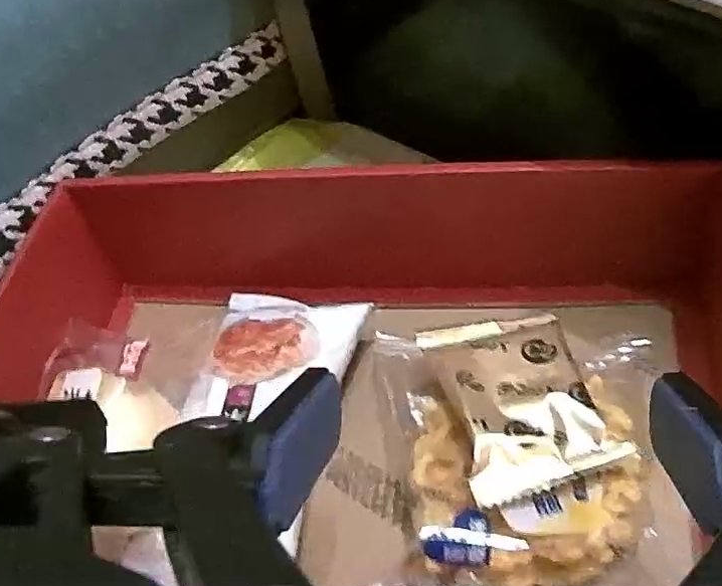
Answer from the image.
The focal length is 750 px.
Measured from the camera, point 450,47 is 30.3 cm away.
Given point 628,237 and point 394,133, the farther one from the lens is point 394,133.
From the lens, point 48,516 is about 7.3 cm away.
In camera coordinates, point 398,351 has a depth of 30.1 cm.
The distance between the lens and point 50,248 is 30.3 cm.
Measured in 3D, the distance from point 50,248 to point 398,351 is 15.4 cm.
The range from the camera to point 51,396 is 26.2 cm.
